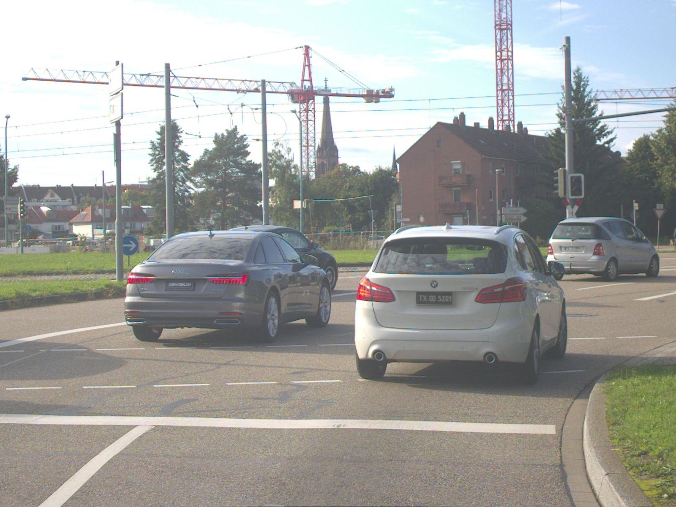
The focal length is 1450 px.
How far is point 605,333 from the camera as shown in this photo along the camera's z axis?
20.4 metres

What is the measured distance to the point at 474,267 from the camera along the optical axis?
13.5 meters

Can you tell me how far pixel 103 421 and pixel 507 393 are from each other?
13.4ft

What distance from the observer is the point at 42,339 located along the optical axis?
19106 millimetres

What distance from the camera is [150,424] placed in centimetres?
1119

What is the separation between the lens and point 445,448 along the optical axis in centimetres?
1021

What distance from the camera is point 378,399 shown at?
13.2 m

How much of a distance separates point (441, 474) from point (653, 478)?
4.71 ft

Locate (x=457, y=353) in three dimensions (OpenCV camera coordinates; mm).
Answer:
(1097, 913, 13310)

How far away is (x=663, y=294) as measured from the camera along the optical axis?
29.4 m

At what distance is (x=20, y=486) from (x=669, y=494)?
374 cm

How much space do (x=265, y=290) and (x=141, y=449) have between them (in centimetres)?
793

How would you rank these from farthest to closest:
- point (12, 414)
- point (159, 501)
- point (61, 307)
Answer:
point (61, 307), point (12, 414), point (159, 501)

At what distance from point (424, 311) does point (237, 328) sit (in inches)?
185

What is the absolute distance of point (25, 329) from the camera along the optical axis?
68.8 feet

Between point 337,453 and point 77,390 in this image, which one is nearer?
point 337,453

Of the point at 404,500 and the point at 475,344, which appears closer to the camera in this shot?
the point at 404,500

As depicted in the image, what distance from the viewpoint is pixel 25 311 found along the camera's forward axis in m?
25.3

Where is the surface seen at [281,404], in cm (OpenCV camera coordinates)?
(-50, 131, 1271)

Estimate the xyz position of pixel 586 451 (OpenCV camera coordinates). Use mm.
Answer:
(1744, 1378, 10177)

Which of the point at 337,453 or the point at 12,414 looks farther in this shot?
the point at 12,414

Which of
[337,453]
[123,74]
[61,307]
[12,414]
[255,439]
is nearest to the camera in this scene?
[337,453]

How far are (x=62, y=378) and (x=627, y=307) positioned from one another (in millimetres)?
13848
